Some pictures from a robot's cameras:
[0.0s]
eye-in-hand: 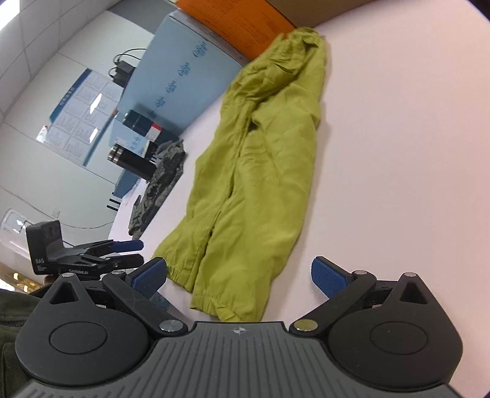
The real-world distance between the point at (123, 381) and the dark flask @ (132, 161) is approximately 78 cm.
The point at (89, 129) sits 225 cm from the camera.
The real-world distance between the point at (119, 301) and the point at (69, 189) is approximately 276 cm.
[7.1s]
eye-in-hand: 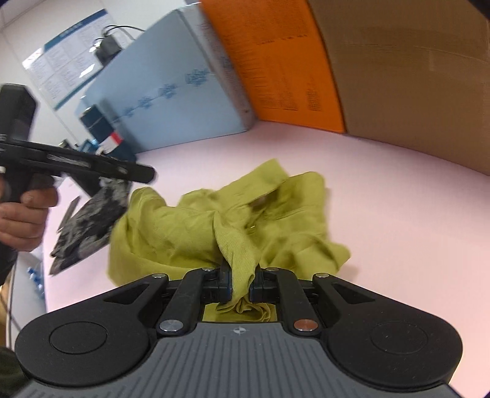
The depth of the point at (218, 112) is 40 cm.
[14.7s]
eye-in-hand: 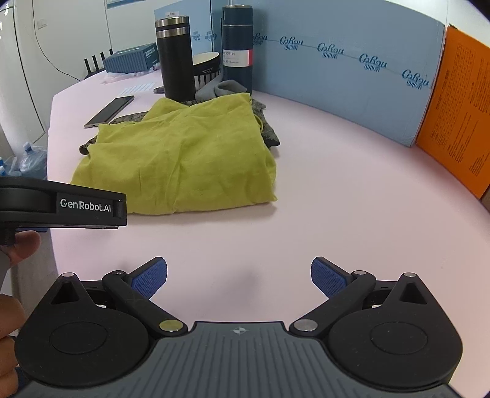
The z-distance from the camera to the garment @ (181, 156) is 25 cm.
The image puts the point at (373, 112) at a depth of 36 cm.
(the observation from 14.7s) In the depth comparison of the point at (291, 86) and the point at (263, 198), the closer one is the point at (263, 198).
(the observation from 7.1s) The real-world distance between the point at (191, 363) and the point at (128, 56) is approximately 50 cm.
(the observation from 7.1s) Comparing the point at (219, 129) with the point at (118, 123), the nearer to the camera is the point at (219, 129).
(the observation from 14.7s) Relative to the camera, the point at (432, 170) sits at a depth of 32 cm.
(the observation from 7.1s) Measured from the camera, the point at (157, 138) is 54 cm away.
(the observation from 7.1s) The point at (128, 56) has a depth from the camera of 35 cm.
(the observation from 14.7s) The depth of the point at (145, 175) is 23 cm.
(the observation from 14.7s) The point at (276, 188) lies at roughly 29 cm from the camera.
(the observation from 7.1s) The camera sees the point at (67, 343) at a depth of 4 cm.
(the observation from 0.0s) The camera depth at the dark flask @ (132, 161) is 72 cm.
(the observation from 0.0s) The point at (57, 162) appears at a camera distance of 201 cm.
